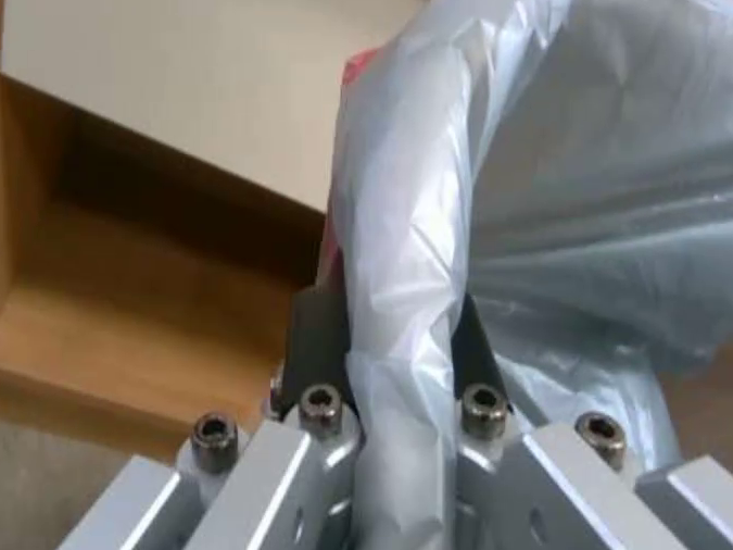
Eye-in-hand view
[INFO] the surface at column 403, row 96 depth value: 4.1 in
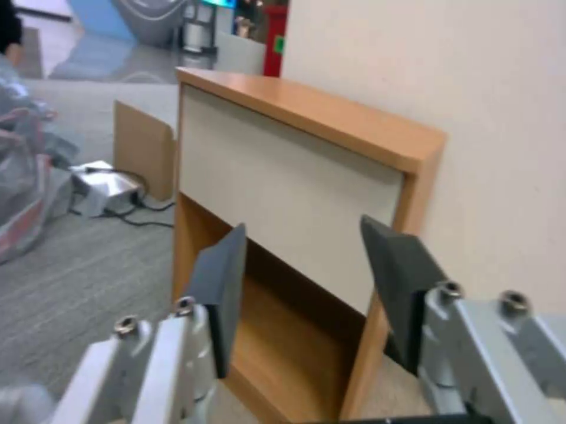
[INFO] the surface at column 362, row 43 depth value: 25.2 in
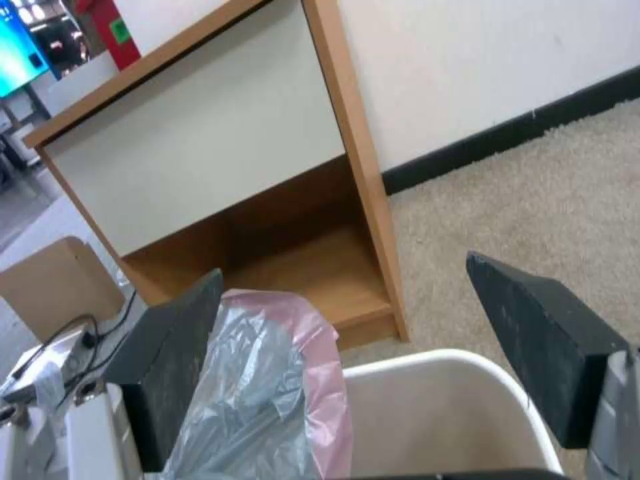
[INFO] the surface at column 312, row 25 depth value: 13.4 in
